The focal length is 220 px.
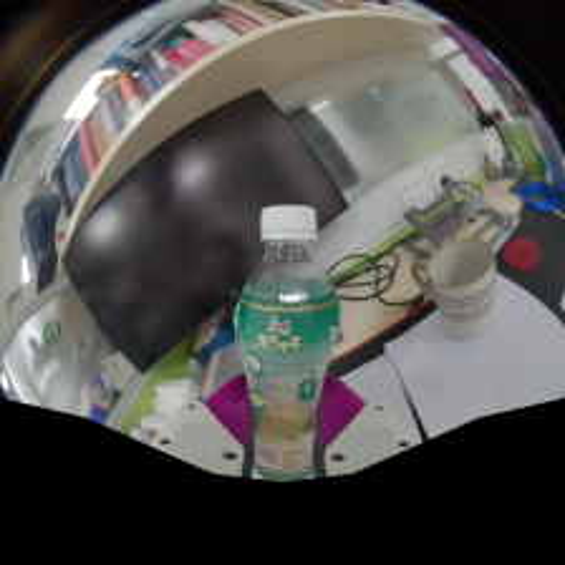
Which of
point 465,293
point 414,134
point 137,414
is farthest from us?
point 414,134

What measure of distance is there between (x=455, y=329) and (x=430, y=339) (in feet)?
0.146

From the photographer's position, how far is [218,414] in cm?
8.6

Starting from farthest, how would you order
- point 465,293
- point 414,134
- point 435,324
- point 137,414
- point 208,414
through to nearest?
point 414,134 > point 137,414 > point 435,324 > point 465,293 > point 208,414

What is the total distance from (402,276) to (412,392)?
0.252 metres

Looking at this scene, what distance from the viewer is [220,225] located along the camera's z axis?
1.187 feet

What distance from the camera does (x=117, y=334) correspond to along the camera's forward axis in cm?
34.0

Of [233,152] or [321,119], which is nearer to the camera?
[233,152]

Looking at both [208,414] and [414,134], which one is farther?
[414,134]

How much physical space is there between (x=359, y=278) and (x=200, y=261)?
33.4cm

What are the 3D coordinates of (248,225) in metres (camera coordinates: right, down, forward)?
(-0.060, -0.097, 0.374)

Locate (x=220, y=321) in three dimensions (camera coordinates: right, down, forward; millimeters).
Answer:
(-143, 92, 488)

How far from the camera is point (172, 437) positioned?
0.063 meters

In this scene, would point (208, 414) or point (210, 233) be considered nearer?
point (208, 414)

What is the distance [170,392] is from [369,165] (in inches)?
25.25

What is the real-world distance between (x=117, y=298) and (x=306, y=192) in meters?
0.413

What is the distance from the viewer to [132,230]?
0.319 meters

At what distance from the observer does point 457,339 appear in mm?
191

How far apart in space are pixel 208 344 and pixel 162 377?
5.47 inches

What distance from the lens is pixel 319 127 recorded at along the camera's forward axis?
0.406m

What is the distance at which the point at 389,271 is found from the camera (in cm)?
41.4

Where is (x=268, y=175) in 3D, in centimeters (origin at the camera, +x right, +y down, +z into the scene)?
(-2.6, -18.9, 36.0)

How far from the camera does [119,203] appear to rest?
0.985 ft
